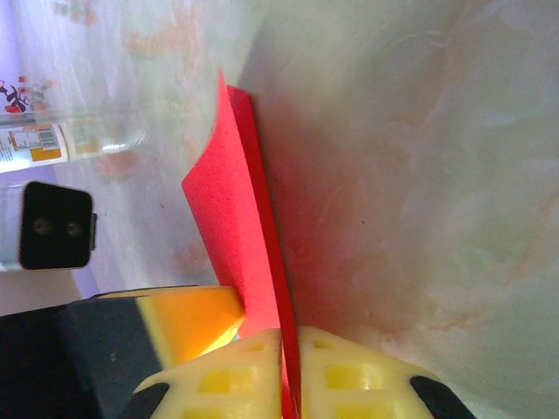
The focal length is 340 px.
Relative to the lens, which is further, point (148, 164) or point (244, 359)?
point (148, 164)

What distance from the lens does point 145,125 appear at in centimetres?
19.5

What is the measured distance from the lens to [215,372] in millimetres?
70

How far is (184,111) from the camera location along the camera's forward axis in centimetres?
15.2

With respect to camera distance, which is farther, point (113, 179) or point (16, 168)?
point (16, 168)

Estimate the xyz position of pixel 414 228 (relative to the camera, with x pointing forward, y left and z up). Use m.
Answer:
(0.080, -0.031, -0.004)

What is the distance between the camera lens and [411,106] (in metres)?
0.072

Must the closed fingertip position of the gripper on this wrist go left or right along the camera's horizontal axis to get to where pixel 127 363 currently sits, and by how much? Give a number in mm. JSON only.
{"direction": "left", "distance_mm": 61}

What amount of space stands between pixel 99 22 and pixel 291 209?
0.620ft

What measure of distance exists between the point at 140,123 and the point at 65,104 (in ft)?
0.734

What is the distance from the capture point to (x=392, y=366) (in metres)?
0.068

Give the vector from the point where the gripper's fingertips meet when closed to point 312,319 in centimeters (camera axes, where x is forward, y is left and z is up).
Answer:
(2.9, -0.9, -0.3)

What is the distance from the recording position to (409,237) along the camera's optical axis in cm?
8.1

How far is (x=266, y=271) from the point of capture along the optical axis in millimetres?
126

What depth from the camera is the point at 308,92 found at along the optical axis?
0.093 m

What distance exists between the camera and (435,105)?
0.223 feet

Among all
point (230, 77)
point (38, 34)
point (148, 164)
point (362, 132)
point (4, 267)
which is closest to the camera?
point (362, 132)

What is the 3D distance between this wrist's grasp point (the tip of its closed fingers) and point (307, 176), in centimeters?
4.8

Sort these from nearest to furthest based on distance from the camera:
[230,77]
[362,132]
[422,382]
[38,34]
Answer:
1. [422,382]
2. [362,132]
3. [230,77]
4. [38,34]

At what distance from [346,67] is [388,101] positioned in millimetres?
14

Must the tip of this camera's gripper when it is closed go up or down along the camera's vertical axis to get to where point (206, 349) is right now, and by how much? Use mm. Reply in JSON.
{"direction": "down", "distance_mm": 18}

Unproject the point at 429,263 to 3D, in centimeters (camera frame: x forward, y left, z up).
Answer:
(7.9, -3.4, -1.2)

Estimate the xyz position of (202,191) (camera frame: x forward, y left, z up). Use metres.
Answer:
(0.157, 0.037, 0.009)

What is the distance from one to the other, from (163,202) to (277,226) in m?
0.112

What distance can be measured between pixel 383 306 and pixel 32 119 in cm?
82.6

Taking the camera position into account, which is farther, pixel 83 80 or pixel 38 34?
pixel 38 34

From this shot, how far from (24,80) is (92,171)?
0.404 m
